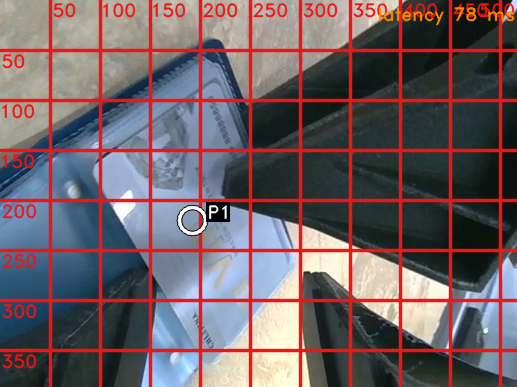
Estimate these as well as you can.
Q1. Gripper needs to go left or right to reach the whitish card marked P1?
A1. left

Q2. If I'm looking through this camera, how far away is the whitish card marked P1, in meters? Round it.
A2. 0.15 metres

